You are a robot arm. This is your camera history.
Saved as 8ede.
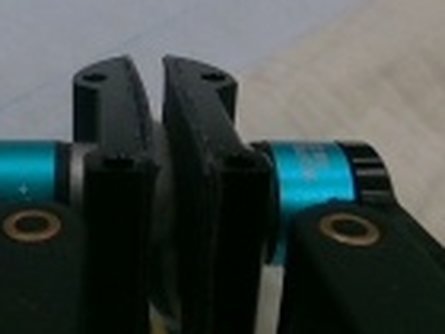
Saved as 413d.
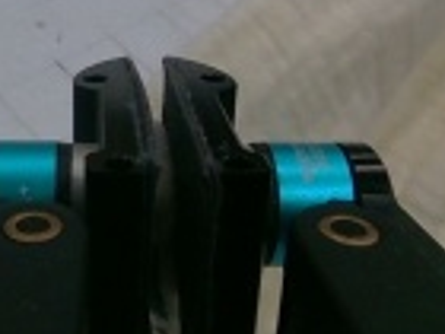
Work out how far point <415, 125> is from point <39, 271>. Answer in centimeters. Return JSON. {"answer_cm": 15.1}
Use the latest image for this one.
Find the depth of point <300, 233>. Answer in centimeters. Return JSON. {"answer_cm": 7.5}
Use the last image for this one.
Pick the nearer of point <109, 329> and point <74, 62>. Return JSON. {"answer": "point <109, 329>"}
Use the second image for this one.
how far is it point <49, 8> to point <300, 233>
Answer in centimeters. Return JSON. {"answer_cm": 13.4}
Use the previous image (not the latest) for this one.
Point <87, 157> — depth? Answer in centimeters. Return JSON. {"answer_cm": 8.1}
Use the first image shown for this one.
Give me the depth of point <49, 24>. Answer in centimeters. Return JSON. {"answer_cm": 15.5}
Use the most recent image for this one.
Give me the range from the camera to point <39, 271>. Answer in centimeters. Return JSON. {"answer_cm": 6.4}
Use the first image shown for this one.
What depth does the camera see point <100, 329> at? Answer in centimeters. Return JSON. {"answer_cm": 8.3}
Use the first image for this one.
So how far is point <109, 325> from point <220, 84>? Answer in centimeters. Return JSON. {"answer_cm": 3.6}
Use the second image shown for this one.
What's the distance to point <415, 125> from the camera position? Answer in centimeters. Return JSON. {"answer_cm": 19.8}
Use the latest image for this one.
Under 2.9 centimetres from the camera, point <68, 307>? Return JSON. {"answer": false}
